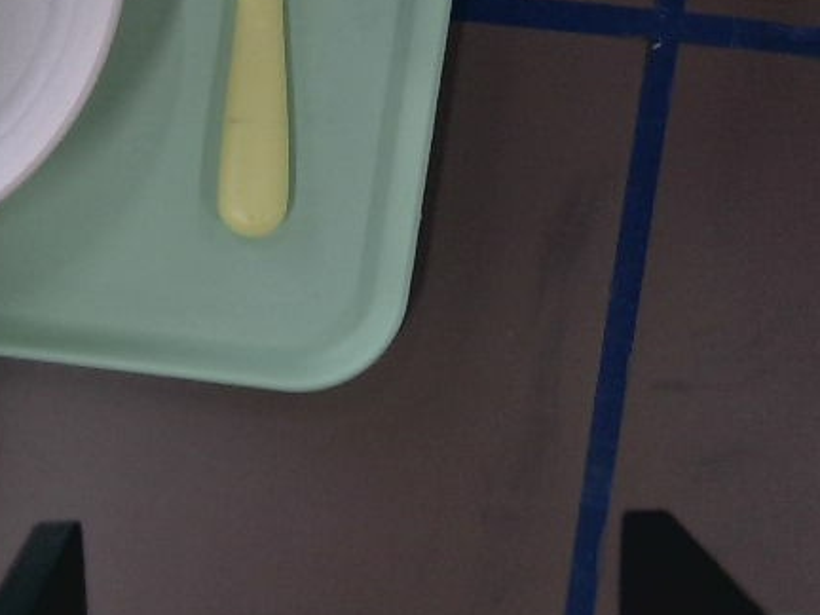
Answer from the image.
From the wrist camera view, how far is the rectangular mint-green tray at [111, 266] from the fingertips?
About 15 centimetres.
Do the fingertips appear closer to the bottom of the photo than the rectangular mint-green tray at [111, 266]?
Yes.
